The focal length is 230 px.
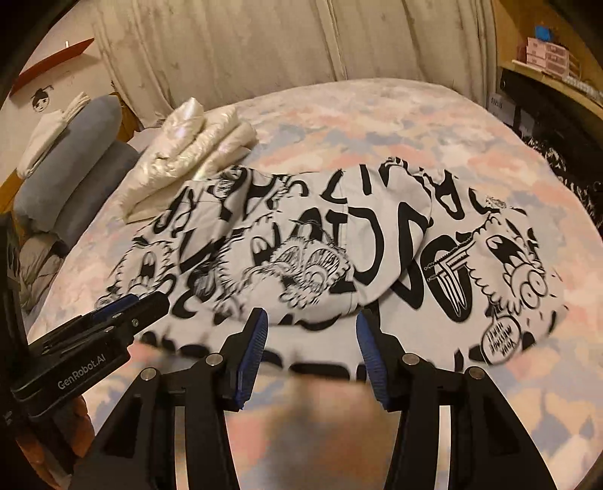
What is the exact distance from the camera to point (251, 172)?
39.4cm

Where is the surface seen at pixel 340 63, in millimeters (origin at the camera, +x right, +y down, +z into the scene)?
(200, -1185, 1022)

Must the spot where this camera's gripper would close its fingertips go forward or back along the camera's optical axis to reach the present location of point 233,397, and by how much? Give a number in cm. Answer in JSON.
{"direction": "back", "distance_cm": 6.7}

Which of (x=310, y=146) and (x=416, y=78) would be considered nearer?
(x=310, y=146)

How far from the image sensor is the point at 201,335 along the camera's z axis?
0.251 meters

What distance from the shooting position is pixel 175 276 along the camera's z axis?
0.317m

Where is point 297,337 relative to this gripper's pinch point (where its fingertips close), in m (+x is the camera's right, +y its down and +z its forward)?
(-0.011, 0.046, 0.104)

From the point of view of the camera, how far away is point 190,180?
0.423m

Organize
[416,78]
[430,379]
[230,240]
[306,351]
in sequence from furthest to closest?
[416,78] > [230,240] > [306,351] > [430,379]

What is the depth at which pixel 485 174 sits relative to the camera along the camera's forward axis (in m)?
0.358

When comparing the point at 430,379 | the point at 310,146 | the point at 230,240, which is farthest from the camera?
the point at 310,146

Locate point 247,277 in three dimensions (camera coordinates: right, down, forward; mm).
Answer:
(-75, 24, 286)

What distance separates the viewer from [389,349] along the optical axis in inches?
3.26

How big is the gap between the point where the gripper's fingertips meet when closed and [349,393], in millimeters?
110

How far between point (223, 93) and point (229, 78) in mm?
121

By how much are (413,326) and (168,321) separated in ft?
1.005

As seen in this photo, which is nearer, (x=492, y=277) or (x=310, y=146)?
(x=492, y=277)

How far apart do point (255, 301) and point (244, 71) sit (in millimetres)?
1567

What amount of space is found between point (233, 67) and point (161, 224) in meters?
1.395

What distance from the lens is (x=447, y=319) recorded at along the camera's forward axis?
0.214 m

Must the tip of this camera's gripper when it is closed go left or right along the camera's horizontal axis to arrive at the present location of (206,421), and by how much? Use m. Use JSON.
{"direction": "left", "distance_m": 0.029}

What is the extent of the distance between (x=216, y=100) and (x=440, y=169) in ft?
5.191

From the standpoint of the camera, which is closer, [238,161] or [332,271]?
[332,271]

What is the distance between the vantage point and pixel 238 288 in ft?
0.923

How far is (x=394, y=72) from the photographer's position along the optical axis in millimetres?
993

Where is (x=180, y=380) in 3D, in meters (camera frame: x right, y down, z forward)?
(-0.046, 0.044, 0.067)

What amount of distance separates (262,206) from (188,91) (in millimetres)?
1620
